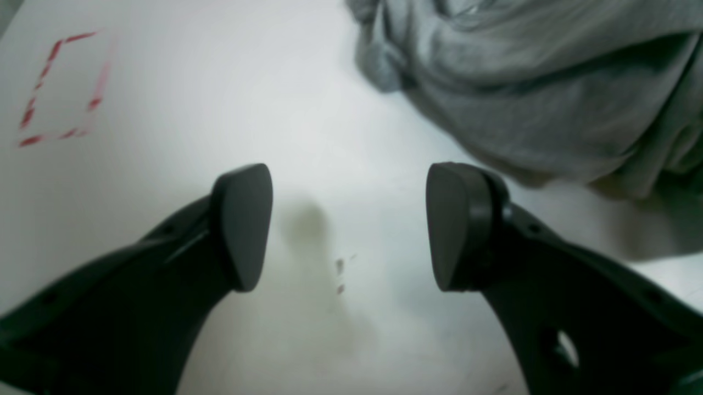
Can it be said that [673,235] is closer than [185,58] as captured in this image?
Yes

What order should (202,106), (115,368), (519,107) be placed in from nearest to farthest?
(115,368)
(519,107)
(202,106)

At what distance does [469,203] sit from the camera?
0.08 m

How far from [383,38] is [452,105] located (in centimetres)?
9.6

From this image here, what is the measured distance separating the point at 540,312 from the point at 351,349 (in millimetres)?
145

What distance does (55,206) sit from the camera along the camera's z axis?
25.8 cm

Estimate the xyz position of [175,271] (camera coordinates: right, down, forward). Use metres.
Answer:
(-0.042, 0.017, 0.069)

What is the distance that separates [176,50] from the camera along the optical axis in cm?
34.2

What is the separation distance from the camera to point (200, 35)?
1.154 feet

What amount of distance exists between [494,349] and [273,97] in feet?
0.92

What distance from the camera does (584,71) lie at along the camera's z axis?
18.9 cm

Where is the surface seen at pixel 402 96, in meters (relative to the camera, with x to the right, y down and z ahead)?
(0.043, -0.100, 0.284)

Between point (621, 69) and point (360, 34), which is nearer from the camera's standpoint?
point (621, 69)

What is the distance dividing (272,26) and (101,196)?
253mm

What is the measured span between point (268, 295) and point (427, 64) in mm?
219

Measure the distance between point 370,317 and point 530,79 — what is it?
19.7 centimetres

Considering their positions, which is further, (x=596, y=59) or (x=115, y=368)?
(x=596, y=59)

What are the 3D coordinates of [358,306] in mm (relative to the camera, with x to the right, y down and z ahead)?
(1, 71, 200)

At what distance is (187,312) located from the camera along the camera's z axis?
7.3 cm

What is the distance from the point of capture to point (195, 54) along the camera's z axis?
337 mm

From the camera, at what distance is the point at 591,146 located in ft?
0.64

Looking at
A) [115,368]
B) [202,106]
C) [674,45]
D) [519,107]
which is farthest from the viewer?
[202,106]

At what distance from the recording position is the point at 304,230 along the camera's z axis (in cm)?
22.8
